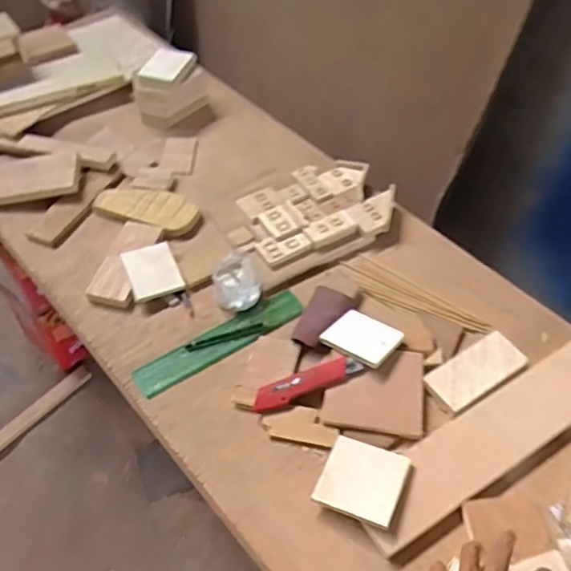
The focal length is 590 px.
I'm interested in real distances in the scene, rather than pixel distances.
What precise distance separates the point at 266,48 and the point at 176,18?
0.605m

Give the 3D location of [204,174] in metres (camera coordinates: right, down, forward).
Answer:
(-0.141, -0.192, 1.030)

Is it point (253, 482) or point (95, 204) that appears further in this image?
point (95, 204)

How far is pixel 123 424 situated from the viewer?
1.547 meters

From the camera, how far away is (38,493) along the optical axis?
1.477 meters

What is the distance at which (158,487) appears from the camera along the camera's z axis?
4.817ft

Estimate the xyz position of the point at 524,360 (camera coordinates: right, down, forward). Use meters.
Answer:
(0.314, 0.099, 0.783)

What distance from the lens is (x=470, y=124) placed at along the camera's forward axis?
1.084m

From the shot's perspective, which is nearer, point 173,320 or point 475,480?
point 475,480

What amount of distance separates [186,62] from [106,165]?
0.241m

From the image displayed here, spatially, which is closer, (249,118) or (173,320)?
(173,320)

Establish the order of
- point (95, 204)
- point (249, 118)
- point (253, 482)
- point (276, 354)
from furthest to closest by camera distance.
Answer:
point (249, 118)
point (95, 204)
point (276, 354)
point (253, 482)

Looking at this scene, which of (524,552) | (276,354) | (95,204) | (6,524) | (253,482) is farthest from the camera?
(6,524)

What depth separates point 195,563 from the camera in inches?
54.59

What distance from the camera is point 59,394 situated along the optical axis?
1579 mm

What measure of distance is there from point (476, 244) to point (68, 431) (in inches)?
43.81

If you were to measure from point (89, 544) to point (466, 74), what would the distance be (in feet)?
4.340

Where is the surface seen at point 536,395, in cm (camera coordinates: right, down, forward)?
(31.6, 13.9, 75.0)

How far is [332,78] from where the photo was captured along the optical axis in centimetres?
134.0

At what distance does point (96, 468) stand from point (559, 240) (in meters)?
1.201

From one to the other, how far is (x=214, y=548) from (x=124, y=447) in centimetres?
34.4

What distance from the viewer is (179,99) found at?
1083 millimetres

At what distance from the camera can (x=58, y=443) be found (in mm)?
1528
